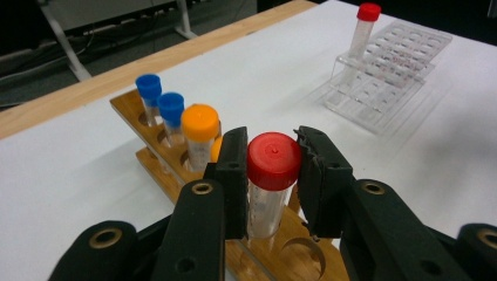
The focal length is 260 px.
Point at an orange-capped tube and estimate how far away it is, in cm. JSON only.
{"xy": [199, 117], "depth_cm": 14.1}
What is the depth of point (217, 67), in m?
0.413
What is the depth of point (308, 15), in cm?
55.9
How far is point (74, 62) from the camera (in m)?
1.445
